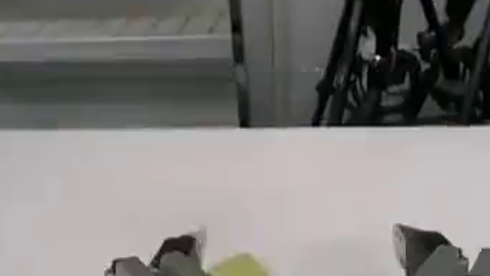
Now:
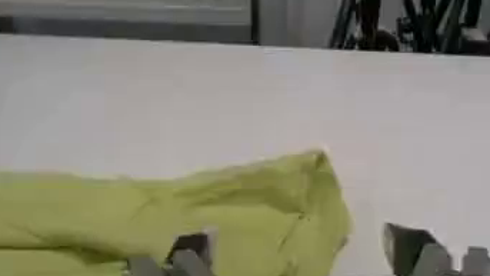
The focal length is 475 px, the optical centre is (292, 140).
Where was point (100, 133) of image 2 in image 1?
out of view
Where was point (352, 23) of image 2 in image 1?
[362, 41]
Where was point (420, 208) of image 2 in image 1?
out of view
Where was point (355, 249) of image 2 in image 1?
out of view
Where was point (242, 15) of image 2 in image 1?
[220, 44]
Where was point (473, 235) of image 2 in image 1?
out of view
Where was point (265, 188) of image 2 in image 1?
out of view
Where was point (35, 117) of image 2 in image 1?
out of view
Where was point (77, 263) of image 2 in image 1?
out of view
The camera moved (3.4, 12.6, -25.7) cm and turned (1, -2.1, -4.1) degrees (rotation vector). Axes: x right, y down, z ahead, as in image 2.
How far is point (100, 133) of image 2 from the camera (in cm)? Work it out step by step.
Same point in image 1: out of view, so can't triangulate
Depth by eye ≈ 43.8 cm
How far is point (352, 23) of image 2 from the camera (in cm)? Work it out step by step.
Same point in image 1: (362, 41)
Lens distortion: small
Without the rotation = (362, 41) rotated by (-1, 2.1, 4.1) degrees = (386, 55)
Shift in x = 386 - 352 = 34 px
Pixels from centre = 386 - 292 = 94 px
Depth = (focal length * move right - pixels from centre * move ahead) / shift = (475 * 3.4 - 94 * (-25.7)) / 34 = (1615 - (-2415.8)) / 34 = 4030.8 / 34 = 118.6 cm
